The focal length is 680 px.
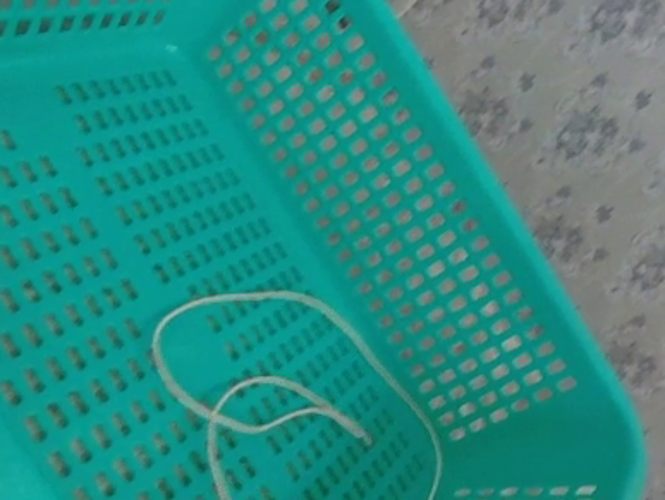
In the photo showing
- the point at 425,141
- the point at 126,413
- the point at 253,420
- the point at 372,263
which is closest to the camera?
the point at 126,413

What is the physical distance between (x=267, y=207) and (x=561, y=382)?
179mm

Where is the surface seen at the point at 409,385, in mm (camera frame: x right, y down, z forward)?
(43, 75, 367)

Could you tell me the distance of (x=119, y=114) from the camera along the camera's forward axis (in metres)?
0.333

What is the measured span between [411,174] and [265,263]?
87mm

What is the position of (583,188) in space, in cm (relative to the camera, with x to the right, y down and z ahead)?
(19.0, -4.7, 49.8)

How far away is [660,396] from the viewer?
19.74 inches

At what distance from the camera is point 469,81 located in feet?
1.743

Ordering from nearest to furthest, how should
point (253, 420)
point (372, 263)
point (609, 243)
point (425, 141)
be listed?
point (253, 420) < point (425, 141) < point (372, 263) < point (609, 243)

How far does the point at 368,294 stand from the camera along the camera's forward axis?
1.199ft

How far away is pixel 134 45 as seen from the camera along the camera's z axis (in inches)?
13.91

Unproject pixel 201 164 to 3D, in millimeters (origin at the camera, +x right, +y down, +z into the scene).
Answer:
(-65, -43, 353)

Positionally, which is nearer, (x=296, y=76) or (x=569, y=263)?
(x=296, y=76)

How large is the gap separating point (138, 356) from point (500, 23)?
37.1 centimetres

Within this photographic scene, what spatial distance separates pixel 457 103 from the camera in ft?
1.780

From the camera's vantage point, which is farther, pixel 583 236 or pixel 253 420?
pixel 583 236

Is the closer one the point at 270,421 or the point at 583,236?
the point at 270,421

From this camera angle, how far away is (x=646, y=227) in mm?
477

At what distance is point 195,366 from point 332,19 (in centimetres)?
17.9

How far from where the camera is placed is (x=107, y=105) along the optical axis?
1.085 ft

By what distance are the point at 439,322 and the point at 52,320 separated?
18.3 centimetres

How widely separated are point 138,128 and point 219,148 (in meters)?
0.045

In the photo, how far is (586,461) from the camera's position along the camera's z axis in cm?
31.4
